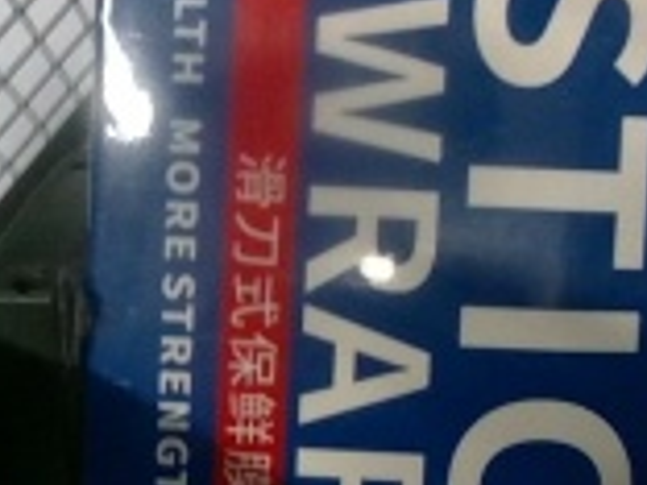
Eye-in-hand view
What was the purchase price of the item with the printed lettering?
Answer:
The price cannot be determined from this photo.
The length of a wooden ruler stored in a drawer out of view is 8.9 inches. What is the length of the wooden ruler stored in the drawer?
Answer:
The wooden ruler is 8.9 inches long.
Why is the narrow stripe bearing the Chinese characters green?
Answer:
The stripe is red, not green.
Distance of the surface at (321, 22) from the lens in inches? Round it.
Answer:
2 in
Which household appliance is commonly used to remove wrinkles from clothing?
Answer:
A clothes iron.
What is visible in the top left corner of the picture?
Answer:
It is a light-coloured surface crossed by a grid of dark lines.
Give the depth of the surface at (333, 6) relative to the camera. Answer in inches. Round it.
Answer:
2 in
